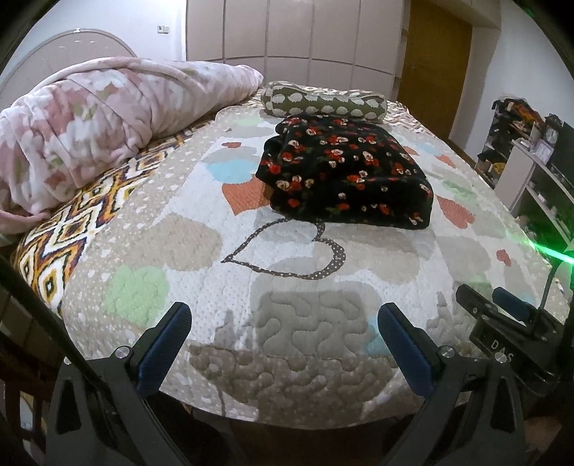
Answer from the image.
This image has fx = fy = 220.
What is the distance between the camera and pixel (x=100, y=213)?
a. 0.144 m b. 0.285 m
b.
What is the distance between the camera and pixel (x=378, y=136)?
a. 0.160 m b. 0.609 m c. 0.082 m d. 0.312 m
d.
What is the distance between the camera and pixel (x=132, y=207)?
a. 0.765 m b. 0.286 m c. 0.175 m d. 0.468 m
b.
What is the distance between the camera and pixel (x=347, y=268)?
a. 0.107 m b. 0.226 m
b.
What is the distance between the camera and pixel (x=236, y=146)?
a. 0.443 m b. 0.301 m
a.
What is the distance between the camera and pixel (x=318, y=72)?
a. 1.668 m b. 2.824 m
a.
